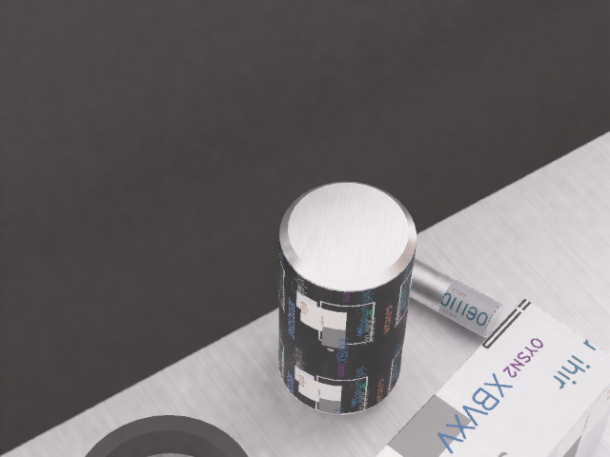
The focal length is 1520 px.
Input: Out of the battery near (454, 299) and the can near (344, 295), which is closer in?
(a) the can
(b) the battery
Output: a
Input: When you look at this picture and think about how far things are from the camera, which would you say is nearer, the point at (304, 270) or the point at (454, 332)?
(a) the point at (454, 332)
(b) the point at (304, 270)
Output: b
Input: Give the 3D distance separating the point at (310, 250) and the battery near (454, 299).
(a) 72mm
(b) 265mm
(c) 37mm
(d) 138mm
Output: d
Input: Distance of the point at (517, 416) relative to the can near (344, 295)?
(a) 101mm
(b) 830mm
(c) 412mm
(d) 204mm
Output: a
Input: What's the depth to the point at (335, 315)?
(a) 1099mm
(b) 485mm
(c) 322mm
(d) 730mm
Output: d
Input: Find the distance between the point at (310, 250) and the camera.
(a) 1488mm
(b) 2138mm
(c) 1036mm
(d) 721mm
Output: d
